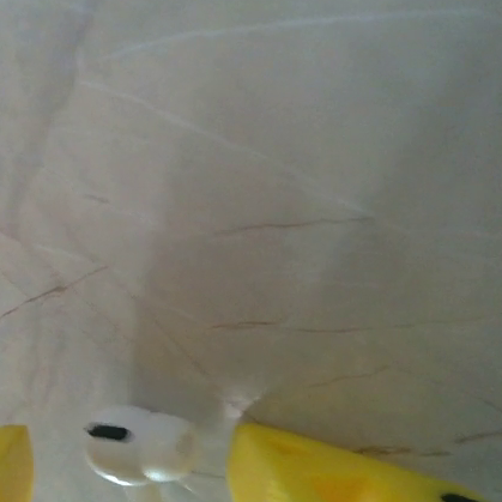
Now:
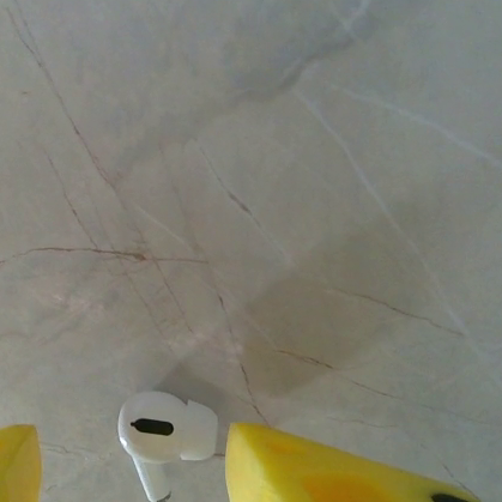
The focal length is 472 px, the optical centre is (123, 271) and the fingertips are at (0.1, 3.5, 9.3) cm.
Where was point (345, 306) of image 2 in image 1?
[236, 247]
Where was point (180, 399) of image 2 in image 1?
[147, 410]
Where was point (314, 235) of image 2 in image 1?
[166, 192]
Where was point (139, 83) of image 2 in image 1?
out of view
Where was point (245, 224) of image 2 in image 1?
[111, 214]
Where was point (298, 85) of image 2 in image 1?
[80, 75]
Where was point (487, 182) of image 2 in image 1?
[266, 48]
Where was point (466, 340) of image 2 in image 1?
[380, 223]
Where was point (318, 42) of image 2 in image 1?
[71, 34]
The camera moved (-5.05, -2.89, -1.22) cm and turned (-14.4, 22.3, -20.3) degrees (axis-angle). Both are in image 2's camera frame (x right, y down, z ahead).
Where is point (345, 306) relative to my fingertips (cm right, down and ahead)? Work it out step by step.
Match in image 1: (236, 247)
Lens distortion: small
Corrected for the turn = (236, 247) rotated by (14.4, -22.3, 20.3) degrees = (76, 136)
Shift in x = 76 - 345 = -269 px
Pixels from centre = 76 - 123 = -47 px
Depth = (focal length · move right - pixels from centre · move ahead) / shift = (472 · (-5.05) - (-47) · (-1.22)) / (-269) = (-2383.6 - 57.34) / (-269) = -2440.94 / (-269) = 9.1 cm
Right of the camera = (x - centre x) · depth / focal length = (345 - 123) · 9.1 / 472 = 4.3 cm
Down from the camera = (y - centre y) · depth / focal length = (306 - 271) · 9.1 / 472 = 0.7 cm
From the fingertips = (right, down, depth) - fingertips = (4.3, 0.7, 9.1) - (0.1, 3.5, 9.3) = (4.2, -2.8, -0.2) cm
Between the fingers? no
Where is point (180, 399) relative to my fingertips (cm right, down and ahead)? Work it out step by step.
Match in image 1: (147, 410)
Lens distortion: small
Corrected for the turn = (147, 410) rotated by (14.4, -22.3, 20.3) degrees = (-69, 260)
Shift in x = -69 - 180 = -249 px
Pixels from centre = -69 - 123 = -192 px
Depth = (focal length · move right - pixels from centre · move ahead) / shift = (472 · (-5.05) - (-192) · (-1.22)) / (-249) = (-2383.6 - 234.24) / (-249) = -2617.84 / (-249) = 10.5 cm
Right of the camera = (x - centre x) · depth / focal length = (180 - 123) · 10.5 / 472 = 1.3 cm
Down from the camera = (y - centre y) · depth / focal length = (399 - 271) · 10.5 / 472 = 2.8 cm
From the fingertips = (right, down, depth) - fingertips = (1.3, 2.8, 10.5) - (0.1, 3.5, 9.3) = (1.2, -0.7, 1.2) cm
Between the fingers? maybe
